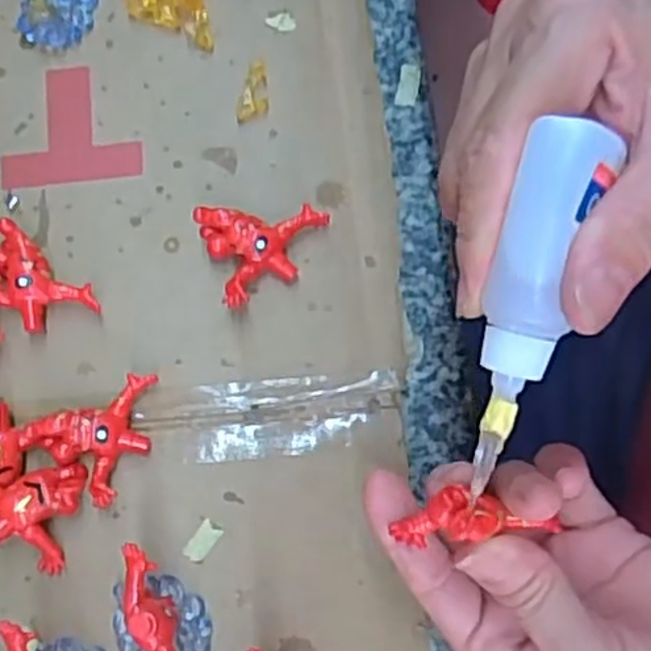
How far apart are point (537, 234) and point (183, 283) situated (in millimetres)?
154

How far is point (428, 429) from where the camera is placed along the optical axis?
31.2 centimetres

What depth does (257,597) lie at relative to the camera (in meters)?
0.289

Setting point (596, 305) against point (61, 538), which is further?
point (61, 538)

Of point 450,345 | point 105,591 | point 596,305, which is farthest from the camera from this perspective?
point 450,345

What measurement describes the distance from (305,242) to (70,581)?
0.155 metres

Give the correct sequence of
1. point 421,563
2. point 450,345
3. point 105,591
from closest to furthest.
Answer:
point 421,563 → point 105,591 → point 450,345

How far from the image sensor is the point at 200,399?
1.007 ft

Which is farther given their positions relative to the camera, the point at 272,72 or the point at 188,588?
the point at 272,72

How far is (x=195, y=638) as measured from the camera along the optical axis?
0.920 feet

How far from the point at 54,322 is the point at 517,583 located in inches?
7.51

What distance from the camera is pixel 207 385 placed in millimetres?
308

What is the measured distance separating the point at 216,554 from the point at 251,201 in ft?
0.449

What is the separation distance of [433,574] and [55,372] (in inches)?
6.24

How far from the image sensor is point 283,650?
285 millimetres

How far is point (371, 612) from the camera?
0.949 ft

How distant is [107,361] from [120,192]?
69mm

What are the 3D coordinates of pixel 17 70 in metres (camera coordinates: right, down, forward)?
(-0.128, -0.105, 0.340)

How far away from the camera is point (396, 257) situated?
0.325m

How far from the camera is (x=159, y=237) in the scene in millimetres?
322

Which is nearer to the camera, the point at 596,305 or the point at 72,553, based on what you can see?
the point at 596,305

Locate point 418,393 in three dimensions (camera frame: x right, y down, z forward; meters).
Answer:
(0.034, 0.027, 0.314)

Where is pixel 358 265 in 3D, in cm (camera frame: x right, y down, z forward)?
(1.2, -2.3, 32.3)
